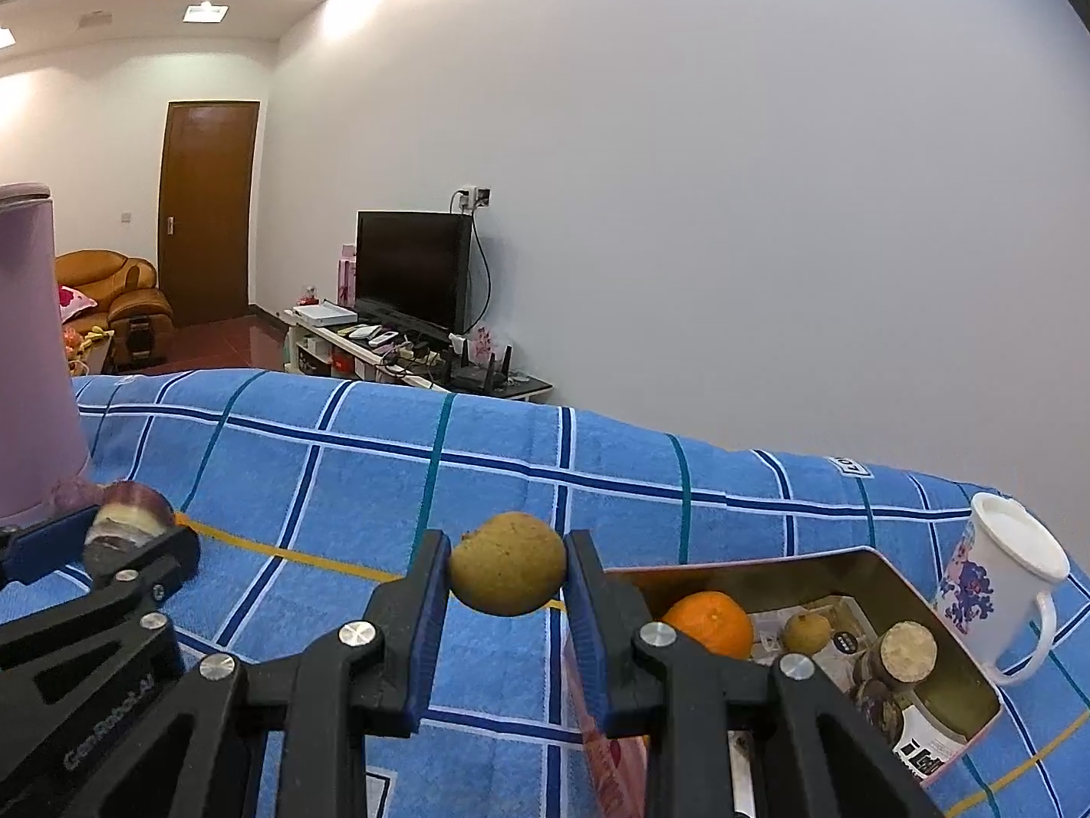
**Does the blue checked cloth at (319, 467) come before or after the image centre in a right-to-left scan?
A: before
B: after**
B: after

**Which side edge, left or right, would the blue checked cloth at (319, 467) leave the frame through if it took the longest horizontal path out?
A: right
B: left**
A: right

